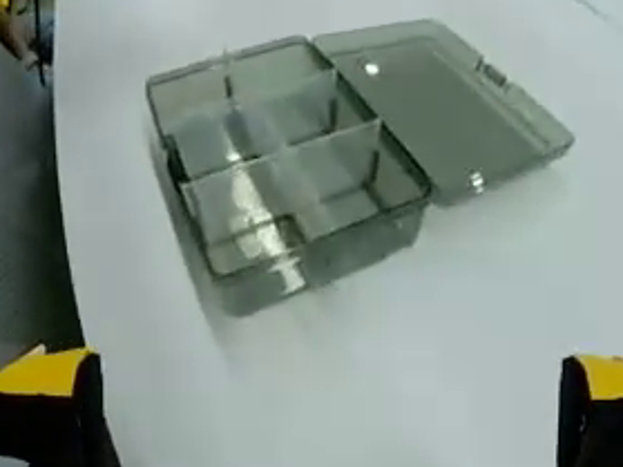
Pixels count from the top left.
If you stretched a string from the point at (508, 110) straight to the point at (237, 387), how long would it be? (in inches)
~9.5 in

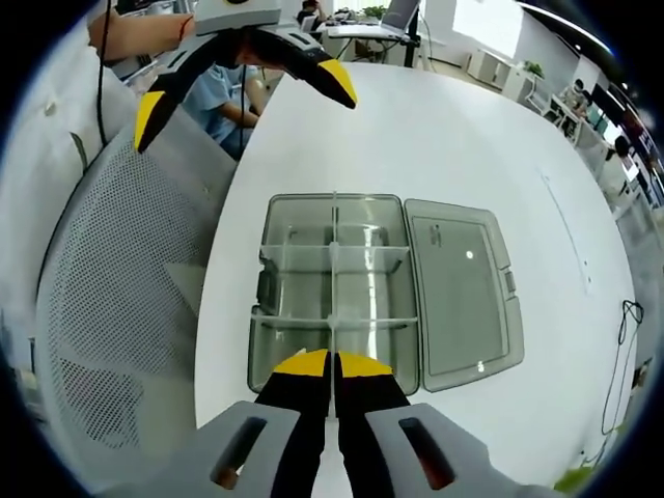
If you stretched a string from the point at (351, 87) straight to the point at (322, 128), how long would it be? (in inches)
~7.4 in

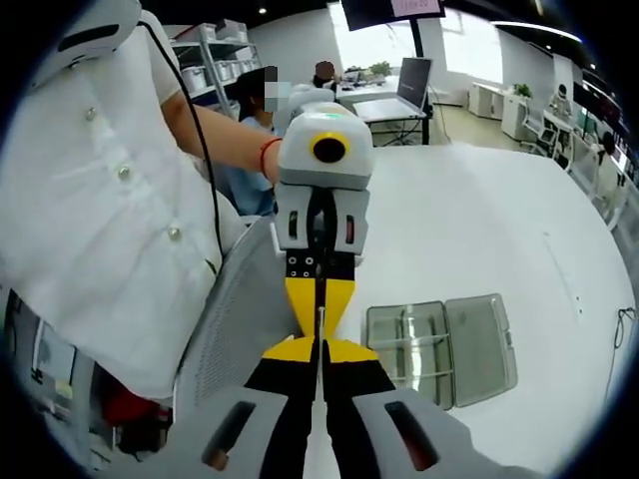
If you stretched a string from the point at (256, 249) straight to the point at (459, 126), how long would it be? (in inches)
~148.3 in

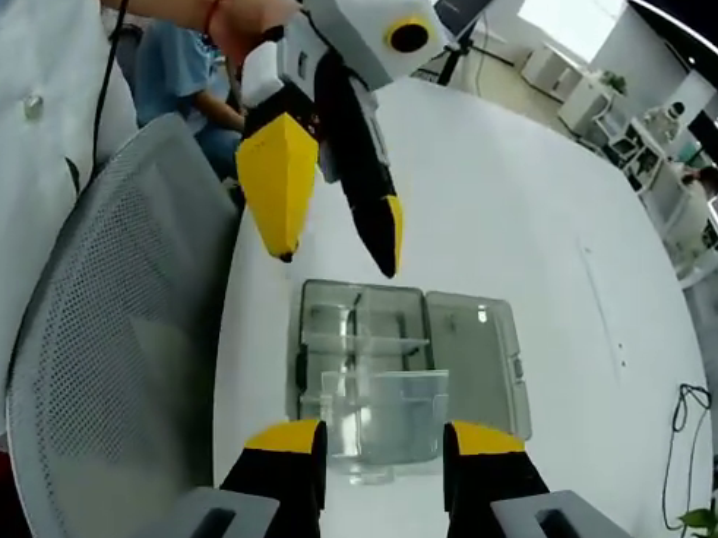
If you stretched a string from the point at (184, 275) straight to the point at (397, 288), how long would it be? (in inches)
~8.2 in

